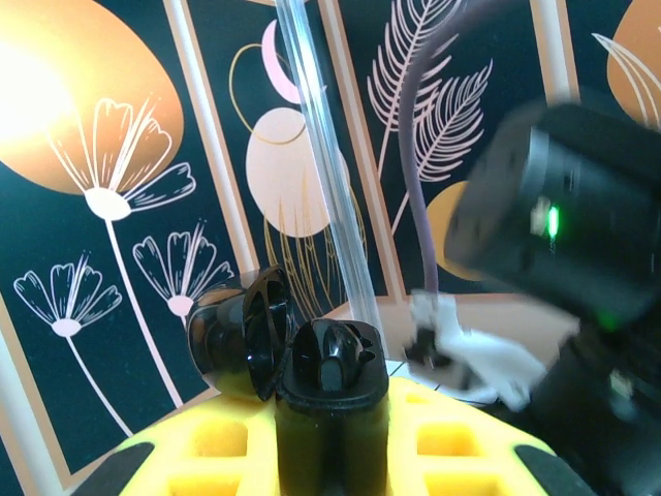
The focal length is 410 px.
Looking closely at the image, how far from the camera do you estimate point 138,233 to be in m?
0.556

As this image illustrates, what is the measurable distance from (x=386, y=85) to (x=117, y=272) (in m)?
0.543

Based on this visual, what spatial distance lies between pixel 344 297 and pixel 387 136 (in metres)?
0.340

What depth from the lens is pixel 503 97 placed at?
62.5 cm

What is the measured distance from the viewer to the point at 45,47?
48.9 centimetres

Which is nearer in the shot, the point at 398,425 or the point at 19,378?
the point at 398,425

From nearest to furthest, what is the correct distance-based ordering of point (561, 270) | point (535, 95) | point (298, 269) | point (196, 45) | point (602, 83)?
point (561, 270)
point (602, 83)
point (535, 95)
point (196, 45)
point (298, 269)

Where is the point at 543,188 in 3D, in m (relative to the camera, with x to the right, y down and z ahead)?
(0.067, -0.019, 0.127)

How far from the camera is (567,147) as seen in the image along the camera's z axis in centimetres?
12.9

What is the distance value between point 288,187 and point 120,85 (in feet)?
1.066

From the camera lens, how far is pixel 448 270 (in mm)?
761

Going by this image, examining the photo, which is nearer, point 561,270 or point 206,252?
point 561,270

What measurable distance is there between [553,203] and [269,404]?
10.5 centimetres

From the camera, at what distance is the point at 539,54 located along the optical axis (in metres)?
0.580

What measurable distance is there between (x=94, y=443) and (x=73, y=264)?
220 millimetres

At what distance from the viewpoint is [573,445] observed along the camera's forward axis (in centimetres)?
16.6

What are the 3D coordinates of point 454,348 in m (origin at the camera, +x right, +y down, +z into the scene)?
(0.068, 0.053, 0.218)

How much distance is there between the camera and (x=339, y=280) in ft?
2.841

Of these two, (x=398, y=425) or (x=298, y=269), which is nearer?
(x=398, y=425)

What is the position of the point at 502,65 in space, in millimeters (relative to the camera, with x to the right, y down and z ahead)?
(263, -279, 613)

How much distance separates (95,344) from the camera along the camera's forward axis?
502mm

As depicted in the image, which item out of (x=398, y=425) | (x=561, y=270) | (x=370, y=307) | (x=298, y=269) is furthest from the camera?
(x=370, y=307)

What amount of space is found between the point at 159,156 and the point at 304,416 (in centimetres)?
59.8
